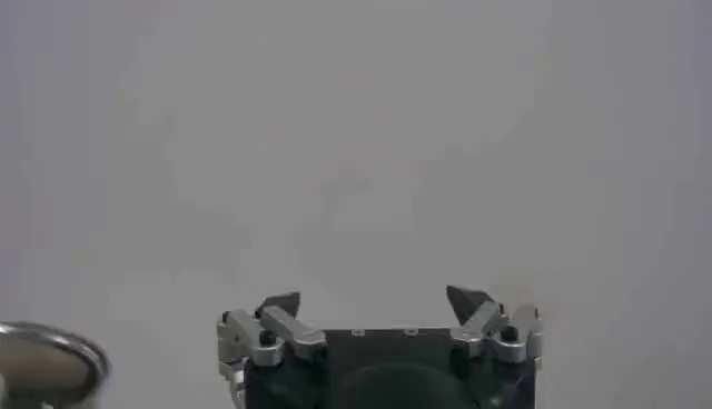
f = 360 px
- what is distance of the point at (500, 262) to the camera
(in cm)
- The z-distance from the camera to the point at (500, 262) is 51.2 cm.
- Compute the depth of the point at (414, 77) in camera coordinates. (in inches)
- The point at (414, 77) appears at a camera distance of 20.9 in.
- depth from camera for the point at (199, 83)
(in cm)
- The depth of the point at (199, 83) is 53.6 cm.
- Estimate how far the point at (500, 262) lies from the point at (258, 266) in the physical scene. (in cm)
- The distance separating the point at (258, 266) and the point at (500, 262) is roughly 35.6 cm.
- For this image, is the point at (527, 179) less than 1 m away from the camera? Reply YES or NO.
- YES
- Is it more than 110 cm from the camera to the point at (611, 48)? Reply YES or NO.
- NO
